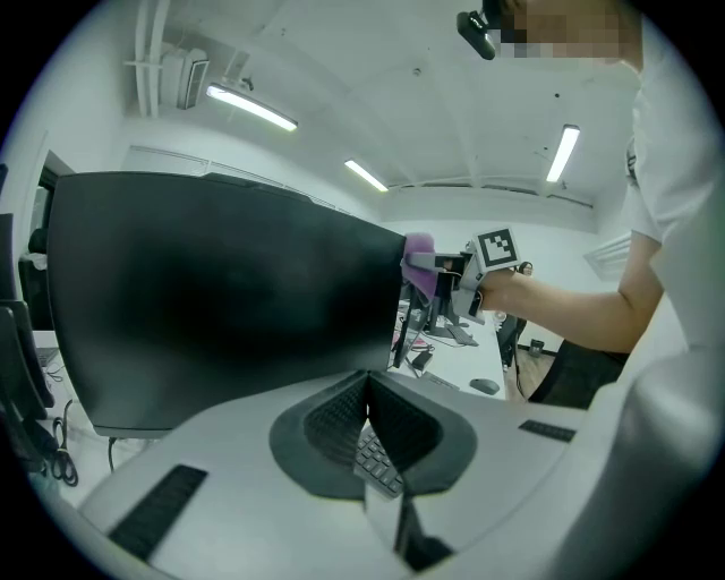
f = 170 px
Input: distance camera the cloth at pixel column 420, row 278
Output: 323 mm
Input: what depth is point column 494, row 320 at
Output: 1594 mm
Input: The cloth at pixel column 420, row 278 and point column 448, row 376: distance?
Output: 483 mm
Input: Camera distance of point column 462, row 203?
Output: 3500 mm
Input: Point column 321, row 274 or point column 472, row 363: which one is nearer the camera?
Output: point column 321, row 274
